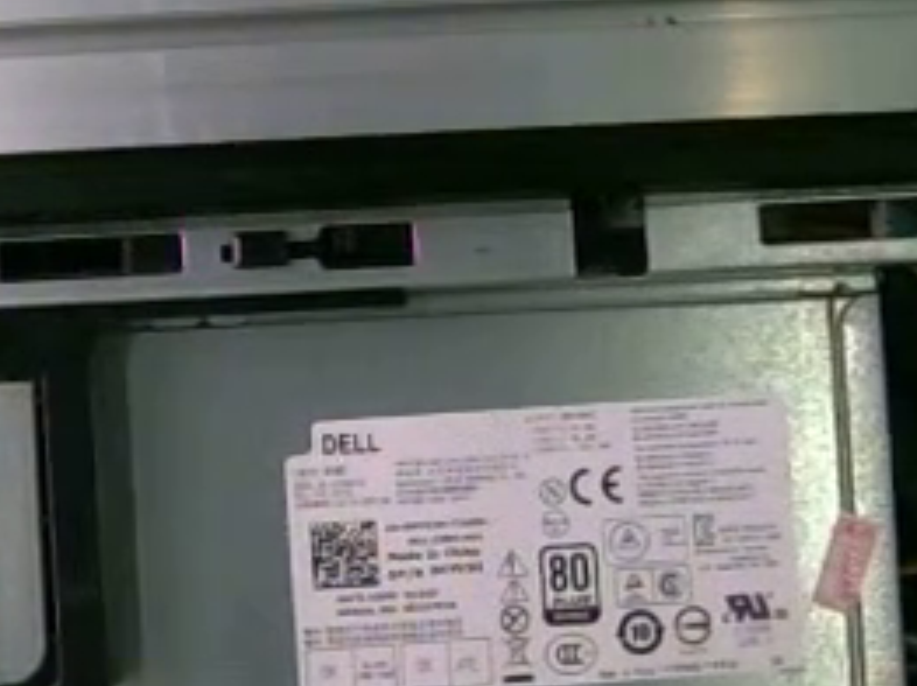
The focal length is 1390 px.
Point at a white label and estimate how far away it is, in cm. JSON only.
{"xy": [523, 551], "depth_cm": 21.2}
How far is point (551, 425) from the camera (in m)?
0.212
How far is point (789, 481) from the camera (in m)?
0.212
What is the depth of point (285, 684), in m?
0.210
